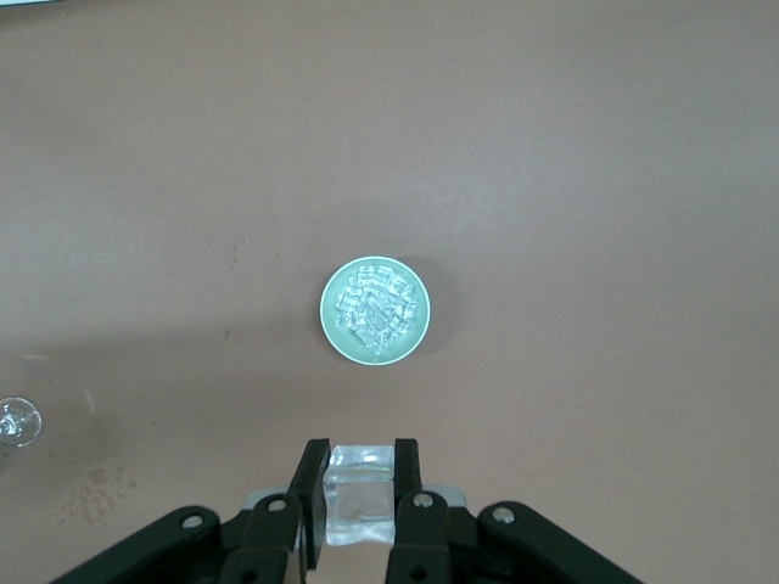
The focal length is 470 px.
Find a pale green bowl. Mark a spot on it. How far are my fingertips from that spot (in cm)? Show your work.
Where the fingertips would meet: pixel (361, 465), depth: about 16.4 cm
Pale green bowl: pixel (347, 343), depth: about 59.5 cm
Forward = object depth - fingertip depth = 59.5 - 16.4 = 43.1 cm
Right of the fingertips: about -4.6 cm
Down from the fingertips: about 0.3 cm
Straight-line distance = sqrt(forward^2 + right^2 + down^2) = sqrt(43.1^2 + (-4.6)^2 + 0.3^2) = 43.3 cm
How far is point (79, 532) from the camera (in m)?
0.659
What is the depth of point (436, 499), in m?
0.117
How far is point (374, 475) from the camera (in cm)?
14.3
